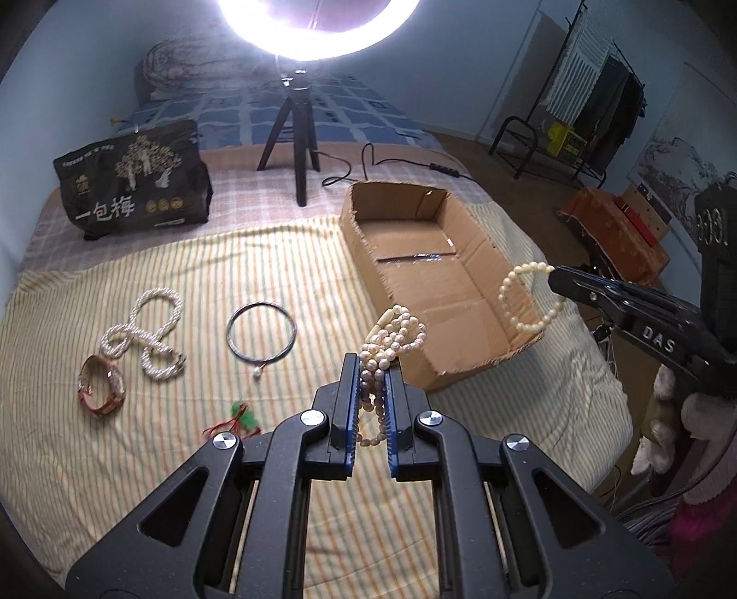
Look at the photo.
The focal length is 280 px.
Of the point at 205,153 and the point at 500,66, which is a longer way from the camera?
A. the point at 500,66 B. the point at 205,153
A. the point at 500,66
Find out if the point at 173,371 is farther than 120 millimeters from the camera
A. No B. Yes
B. Yes
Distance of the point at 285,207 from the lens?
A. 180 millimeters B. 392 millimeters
B. 392 millimeters
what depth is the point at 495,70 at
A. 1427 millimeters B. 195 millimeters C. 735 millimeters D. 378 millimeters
A. 1427 millimeters
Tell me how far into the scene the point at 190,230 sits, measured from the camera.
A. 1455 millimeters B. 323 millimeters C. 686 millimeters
B. 323 millimeters
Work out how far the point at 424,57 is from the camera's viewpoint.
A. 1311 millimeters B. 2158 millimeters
A. 1311 millimeters
